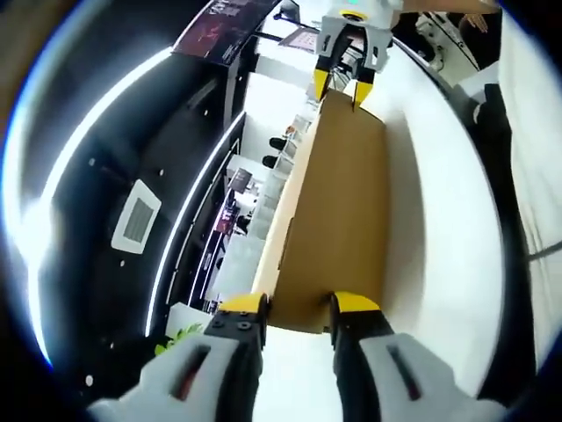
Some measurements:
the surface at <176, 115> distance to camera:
230.6 centimeters
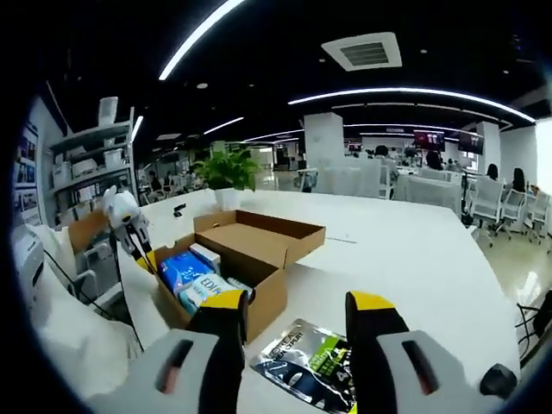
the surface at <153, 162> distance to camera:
425.4 centimeters
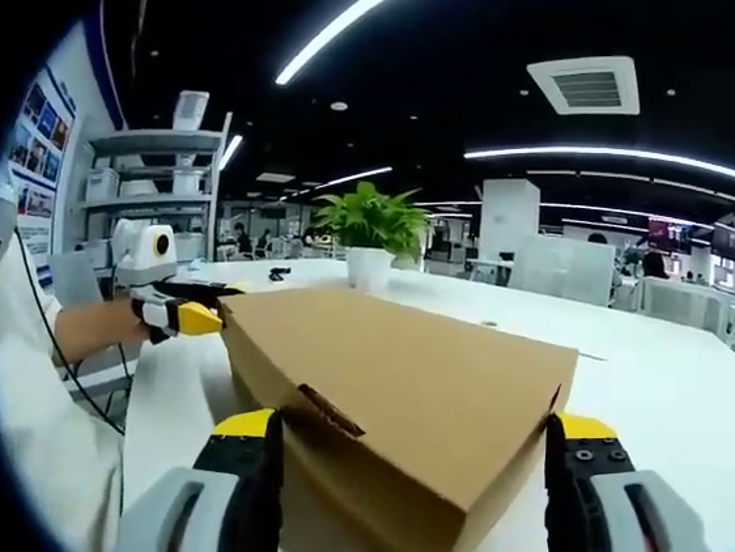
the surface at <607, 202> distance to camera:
376.3 centimeters
